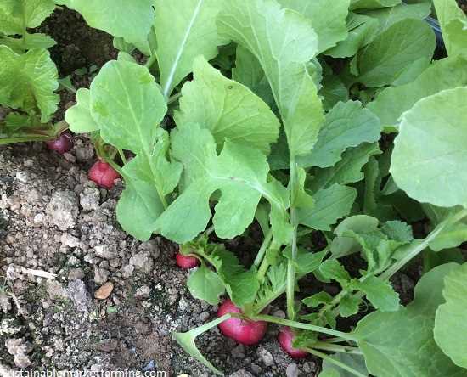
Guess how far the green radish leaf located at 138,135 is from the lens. 43.8 cm
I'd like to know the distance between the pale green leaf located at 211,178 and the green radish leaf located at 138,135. 4.4 cm
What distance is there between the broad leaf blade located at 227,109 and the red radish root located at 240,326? 12.4 cm
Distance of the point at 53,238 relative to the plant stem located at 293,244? 13.8 cm
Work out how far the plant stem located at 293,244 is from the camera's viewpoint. 44.6 cm
